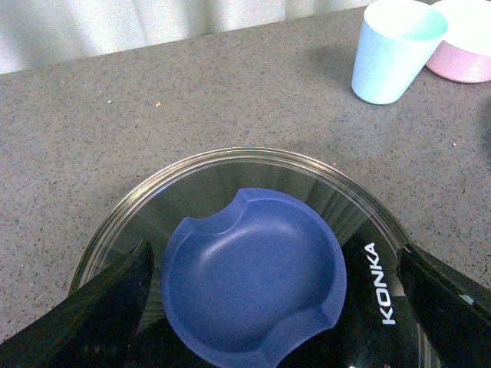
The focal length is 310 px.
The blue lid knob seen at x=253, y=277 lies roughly 0.4 inches from the fingertips.
